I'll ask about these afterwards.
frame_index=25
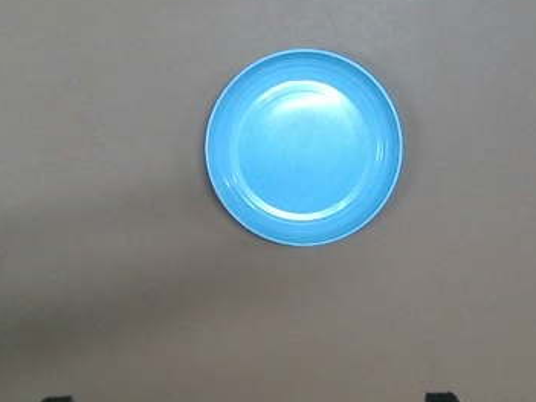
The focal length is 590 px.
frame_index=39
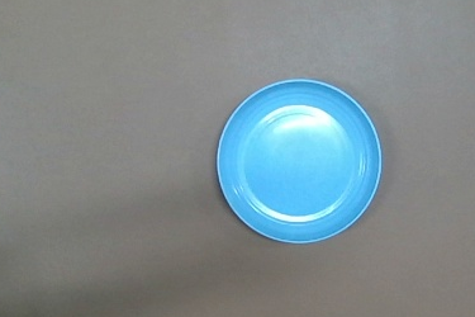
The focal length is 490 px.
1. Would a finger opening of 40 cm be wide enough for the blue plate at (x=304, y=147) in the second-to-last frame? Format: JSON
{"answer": true}
